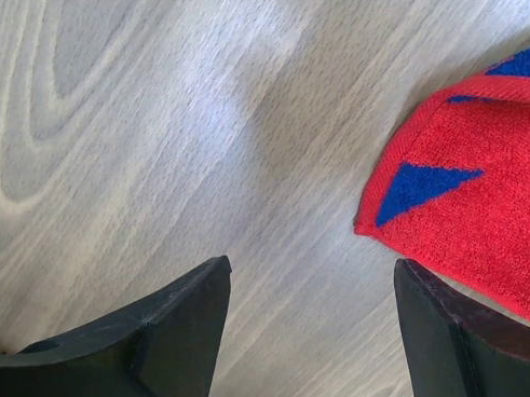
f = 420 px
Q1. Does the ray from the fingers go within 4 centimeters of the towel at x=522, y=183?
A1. No

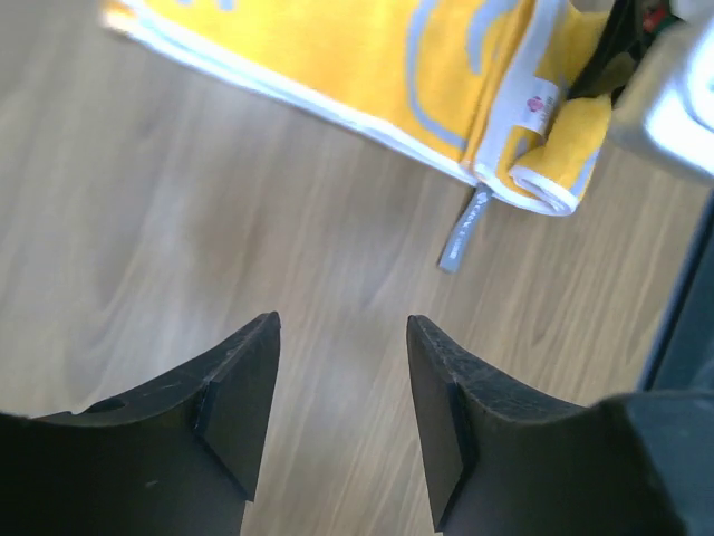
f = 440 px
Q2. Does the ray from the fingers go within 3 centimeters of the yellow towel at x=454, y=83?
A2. No

